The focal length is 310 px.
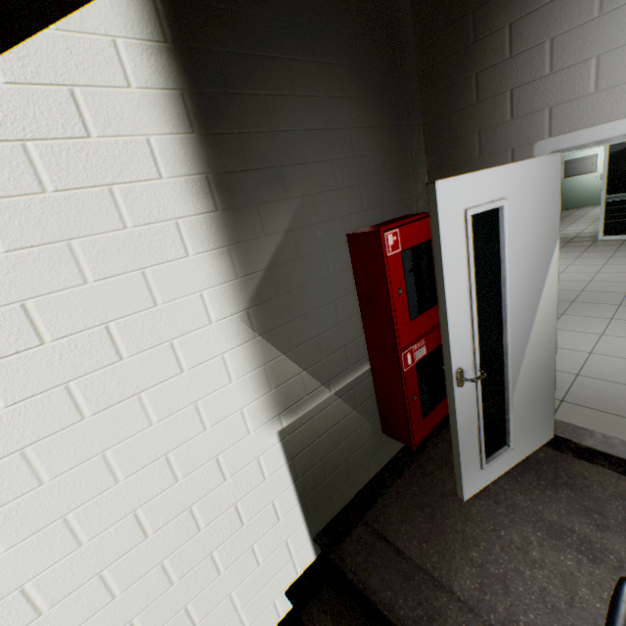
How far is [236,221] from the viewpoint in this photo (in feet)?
5.08

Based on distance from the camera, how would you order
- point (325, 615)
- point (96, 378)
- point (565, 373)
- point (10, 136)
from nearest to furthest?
point (10, 136)
point (96, 378)
point (325, 615)
point (565, 373)

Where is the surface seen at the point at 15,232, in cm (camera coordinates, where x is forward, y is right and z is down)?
(106, -101, -27)

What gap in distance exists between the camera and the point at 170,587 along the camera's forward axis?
1.55 m

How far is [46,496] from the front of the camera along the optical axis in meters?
1.20

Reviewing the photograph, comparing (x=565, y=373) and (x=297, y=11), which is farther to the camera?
(x=565, y=373)

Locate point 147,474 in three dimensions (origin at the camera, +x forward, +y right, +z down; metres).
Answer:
(1.42, -0.75, 0.73)

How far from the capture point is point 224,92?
144 centimetres

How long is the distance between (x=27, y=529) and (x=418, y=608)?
73.3 inches

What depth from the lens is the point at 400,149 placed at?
2266mm

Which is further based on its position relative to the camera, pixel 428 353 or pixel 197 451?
pixel 428 353

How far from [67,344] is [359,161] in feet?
6.08

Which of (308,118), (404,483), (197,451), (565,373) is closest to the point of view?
(197,451)

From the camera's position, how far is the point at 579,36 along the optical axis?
5.36 feet

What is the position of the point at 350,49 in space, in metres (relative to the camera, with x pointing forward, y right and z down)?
(1.88, 0.23, -1.58)

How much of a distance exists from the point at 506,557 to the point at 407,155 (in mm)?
2655

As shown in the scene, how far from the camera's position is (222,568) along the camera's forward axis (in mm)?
1724

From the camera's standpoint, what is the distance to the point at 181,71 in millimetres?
1324

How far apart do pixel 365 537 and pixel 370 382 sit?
3.29ft

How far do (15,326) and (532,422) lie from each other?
118 inches

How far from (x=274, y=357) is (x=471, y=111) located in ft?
6.87

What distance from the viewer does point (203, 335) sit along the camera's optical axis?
1.51 m

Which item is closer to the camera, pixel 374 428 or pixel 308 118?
pixel 308 118
